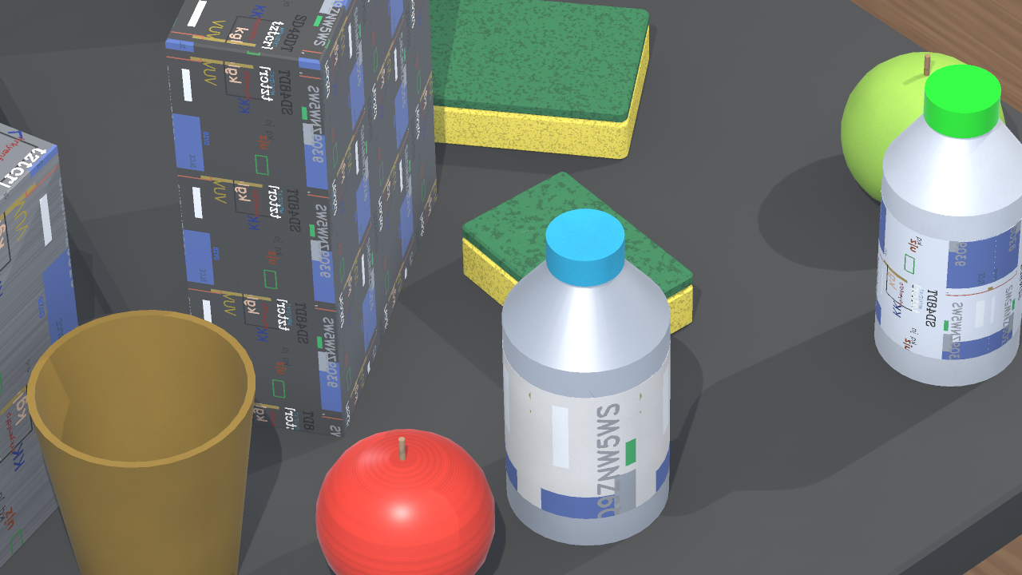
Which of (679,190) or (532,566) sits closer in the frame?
(532,566)

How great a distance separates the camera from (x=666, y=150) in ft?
6.26

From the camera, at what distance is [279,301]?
173.7 cm

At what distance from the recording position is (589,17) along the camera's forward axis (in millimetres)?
1934

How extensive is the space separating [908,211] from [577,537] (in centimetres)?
18.5

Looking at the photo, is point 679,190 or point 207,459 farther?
point 679,190

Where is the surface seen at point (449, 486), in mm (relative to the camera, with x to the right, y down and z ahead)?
(-24, 76, 1675)

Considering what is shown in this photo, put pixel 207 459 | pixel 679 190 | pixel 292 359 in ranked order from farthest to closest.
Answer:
pixel 679 190 → pixel 292 359 → pixel 207 459

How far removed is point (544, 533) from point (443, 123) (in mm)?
243

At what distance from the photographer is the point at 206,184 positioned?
1704 mm

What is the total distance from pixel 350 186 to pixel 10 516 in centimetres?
18.5

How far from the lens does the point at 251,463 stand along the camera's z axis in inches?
69.70

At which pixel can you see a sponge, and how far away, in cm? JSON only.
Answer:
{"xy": [537, 75], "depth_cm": 190.5}

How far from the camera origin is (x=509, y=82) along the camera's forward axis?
190.2 centimetres

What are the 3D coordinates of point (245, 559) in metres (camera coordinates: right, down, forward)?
(-0.105, 0.107, 1.730)

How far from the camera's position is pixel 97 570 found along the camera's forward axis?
168.8 cm

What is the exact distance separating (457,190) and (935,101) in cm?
25.6

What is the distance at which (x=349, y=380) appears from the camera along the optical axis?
177.4cm
